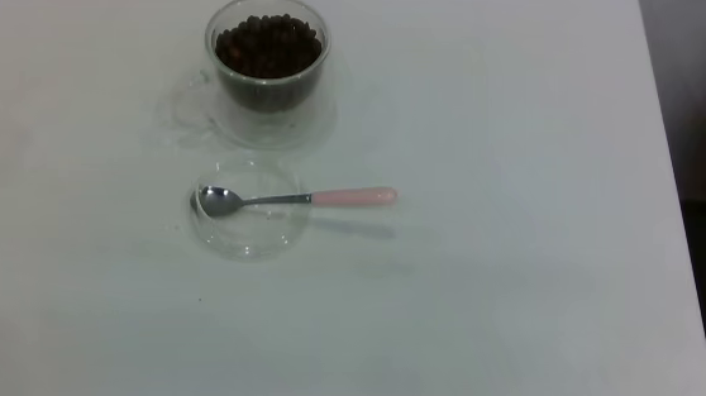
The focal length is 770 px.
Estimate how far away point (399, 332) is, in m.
0.515
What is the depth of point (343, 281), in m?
0.533
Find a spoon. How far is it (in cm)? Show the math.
Position in the image: (218, 200)
Edges: (190, 201), (394, 201)
Apparent size = 394 - 190 = 204 px
True size ≈ 14.9 cm
Distance = focal length × true size / apparent size = 770 × 14.9 / 204 = 56.2 cm
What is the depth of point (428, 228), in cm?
55.5
